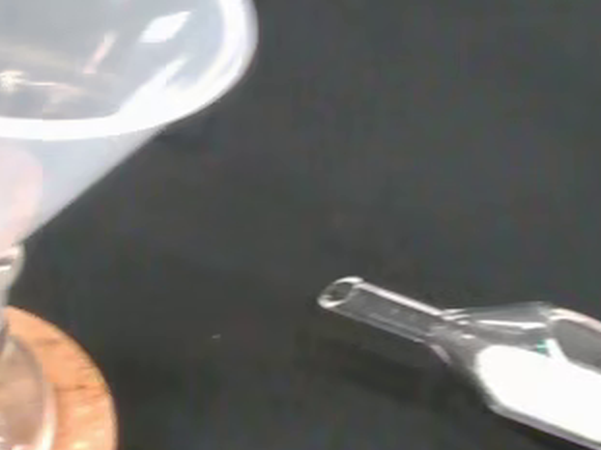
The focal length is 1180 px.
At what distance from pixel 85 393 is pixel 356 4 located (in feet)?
0.754

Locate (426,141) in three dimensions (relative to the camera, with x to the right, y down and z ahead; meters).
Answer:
(0.045, -0.030, 0.421)

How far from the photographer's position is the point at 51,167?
18.8 cm

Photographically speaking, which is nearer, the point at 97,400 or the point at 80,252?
the point at 97,400

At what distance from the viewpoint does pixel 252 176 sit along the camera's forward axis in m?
0.390

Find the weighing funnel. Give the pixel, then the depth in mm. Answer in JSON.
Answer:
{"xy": [540, 367], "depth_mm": 341}

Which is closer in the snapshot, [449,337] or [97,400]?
[97,400]

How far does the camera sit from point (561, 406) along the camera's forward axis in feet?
1.123

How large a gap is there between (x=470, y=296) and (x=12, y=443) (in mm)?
165

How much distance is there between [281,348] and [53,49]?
0.147m

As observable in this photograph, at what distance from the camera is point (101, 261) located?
35.2cm

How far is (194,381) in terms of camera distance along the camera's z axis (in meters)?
0.331

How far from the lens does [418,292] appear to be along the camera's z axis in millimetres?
373

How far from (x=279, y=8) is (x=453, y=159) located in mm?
92

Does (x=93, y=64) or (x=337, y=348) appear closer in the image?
(x=93, y=64)

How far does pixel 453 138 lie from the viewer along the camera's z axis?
0.425 m

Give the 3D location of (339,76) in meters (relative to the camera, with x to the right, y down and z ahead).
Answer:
(0.014, -0.055, 0.434)

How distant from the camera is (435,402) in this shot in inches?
13.62
